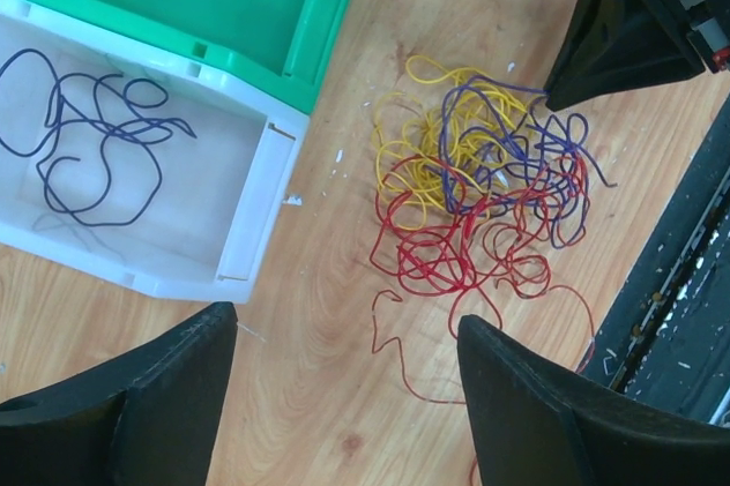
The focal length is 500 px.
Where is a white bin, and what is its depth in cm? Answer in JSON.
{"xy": [186, 254], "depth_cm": 33.1}
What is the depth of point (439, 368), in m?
0.343
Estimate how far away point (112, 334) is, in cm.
33.9
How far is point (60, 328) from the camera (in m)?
0.339
